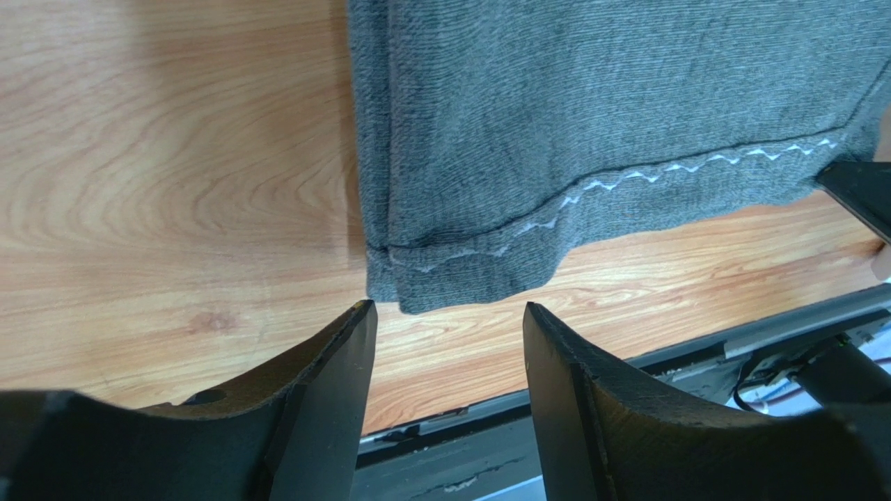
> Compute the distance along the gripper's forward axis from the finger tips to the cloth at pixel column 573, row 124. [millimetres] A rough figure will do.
About 52 millimeters
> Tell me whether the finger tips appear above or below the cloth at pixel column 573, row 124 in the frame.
Below
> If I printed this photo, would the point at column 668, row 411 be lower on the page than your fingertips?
Yes
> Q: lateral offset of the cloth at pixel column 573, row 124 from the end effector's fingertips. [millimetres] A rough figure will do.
42 millimeters right
